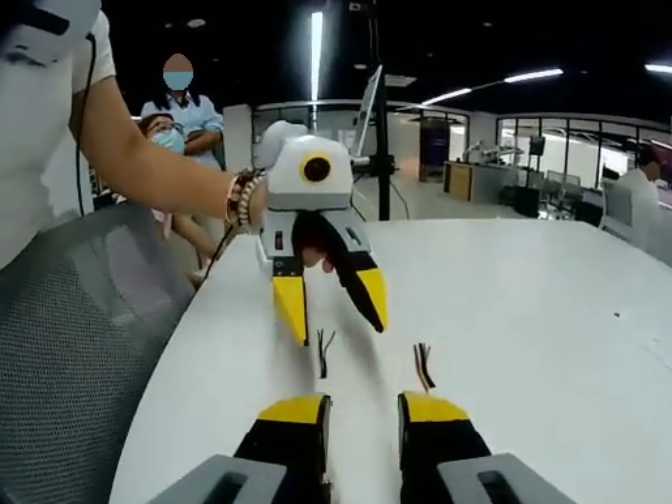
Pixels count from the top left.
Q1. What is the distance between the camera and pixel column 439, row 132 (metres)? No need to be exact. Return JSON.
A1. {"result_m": 5.42}

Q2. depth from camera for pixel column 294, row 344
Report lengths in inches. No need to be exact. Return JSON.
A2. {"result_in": 10}

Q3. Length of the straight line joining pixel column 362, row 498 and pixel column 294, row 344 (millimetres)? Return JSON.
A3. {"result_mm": 167}

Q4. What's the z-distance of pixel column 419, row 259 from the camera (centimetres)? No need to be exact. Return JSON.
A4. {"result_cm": 45}

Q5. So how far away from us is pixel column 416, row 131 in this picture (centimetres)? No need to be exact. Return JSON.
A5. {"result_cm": 555}

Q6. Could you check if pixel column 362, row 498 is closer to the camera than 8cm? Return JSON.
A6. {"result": false}

